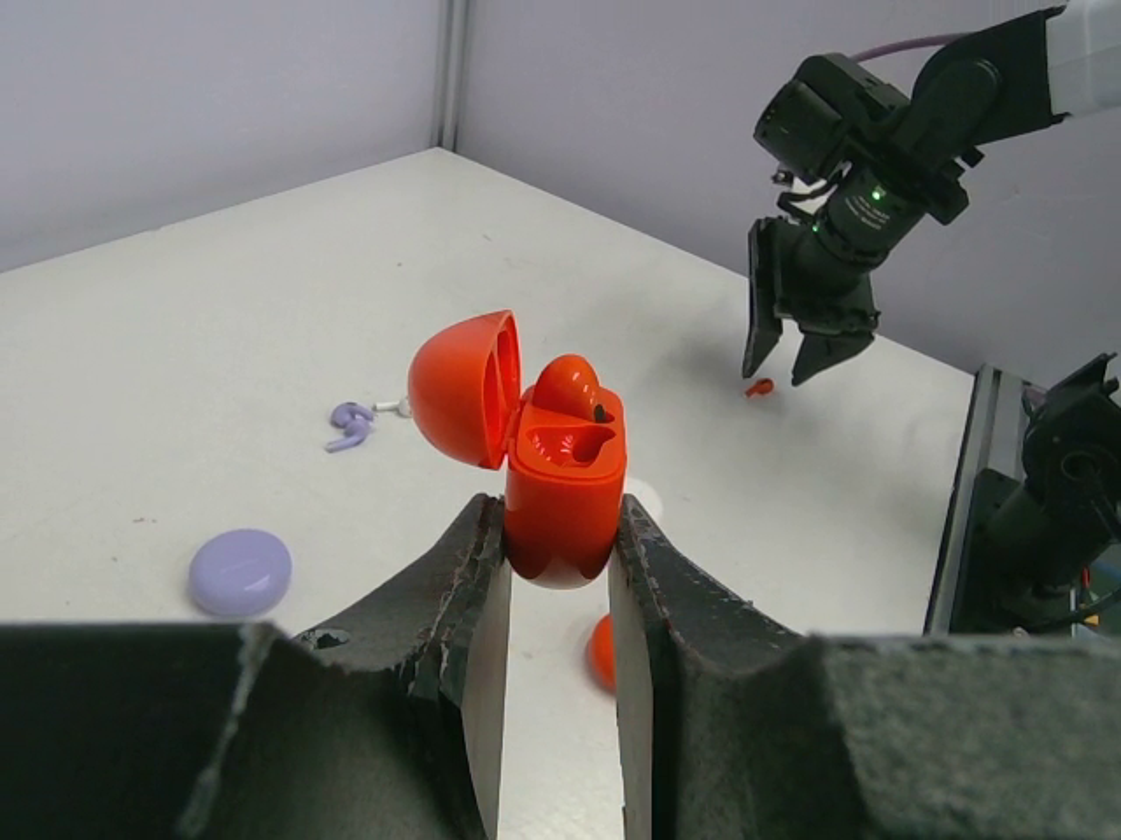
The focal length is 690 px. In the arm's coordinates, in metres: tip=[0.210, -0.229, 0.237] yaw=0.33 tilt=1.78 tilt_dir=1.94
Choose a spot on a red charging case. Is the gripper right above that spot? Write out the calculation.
Red charging case: at (563, 433)
Where the gripper would land: (561, 509)
Gap right in the image: about -0.005 m
Gap up in the image: about -0.009 m (measured parallel to the ground, though from here the point appears above the landing spot)
Image right, in the arm's axes = (cos(yaw), sin(yaw)) = (cos(0.33), sin(0.33)) = (0.946, 0.324)
Image up, in the arm's axes = (-sin(yaw), cos(yaw)) = (-0.324, 0.946)
Move = gap right * image right + gap up * image up = -0.005 * (0.946, 0.324) + (-0.009) * (-0.324, 0.946) = (-0.002, -0.010) m
Goal = tip + move = (0.210, -0.229) + (-0.002, -0.010) = (0.208, -0.239) m
Distance to move = sqrt((-0.002)^2 + (-0.010)^2) = 0.010 m
Lined up (within 0.02 m)? 0.010 < 0.02, so yes
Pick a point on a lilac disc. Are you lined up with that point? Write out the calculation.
Lilac disc: at (242, 569)
Where the gripper would land: (561, 509)
Gap right in the image: about -0.135 m
Gap up in the image: about 0.124 m (measured parallel to the ground, though from here the point appears below the landing spot)
Image right, in the arm's axes = (cos(yaw), sin(yaw)) = (cos(0.33), sin(0.33)) = (0.946, 0.324)
Image up, in the arm's axes = (-sin(yaw), cos(yaw)) = (-0.324, 0.946)
Move = gap right * image right + gap up * image up = -0.135 * (0.946, 0.324) + 0.124 * (-0.324, 0.946) = (-0.168, 0.074) m
Goal = tip + move = (0.210, -0.229) + (-0.168, 0.074) = (0.042, -0.155) m
Distance to move = sqrt((-0.168)^2 + 0.074^2) = 0.184 m
Lined up (within 0.02 m)? 0.184 >= 0.02, so no
